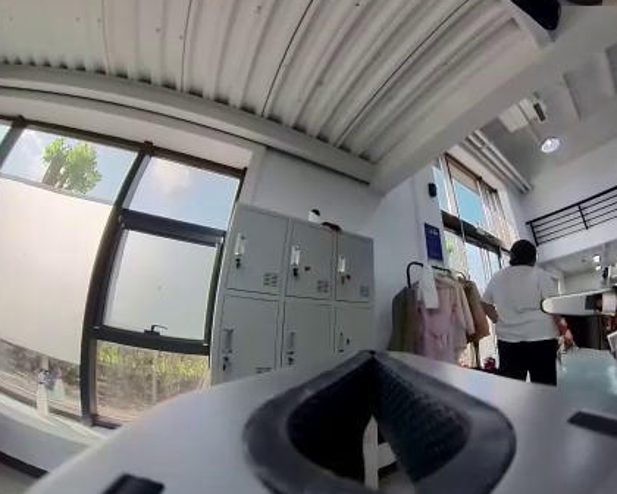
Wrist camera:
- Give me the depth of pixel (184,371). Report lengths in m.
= 1.49
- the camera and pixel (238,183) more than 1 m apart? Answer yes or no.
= Yes.
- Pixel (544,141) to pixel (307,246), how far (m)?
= 6.58
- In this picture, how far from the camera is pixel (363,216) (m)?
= 2.10
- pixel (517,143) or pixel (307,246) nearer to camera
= pixel (307,246)
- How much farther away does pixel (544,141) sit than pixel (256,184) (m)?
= 1.40
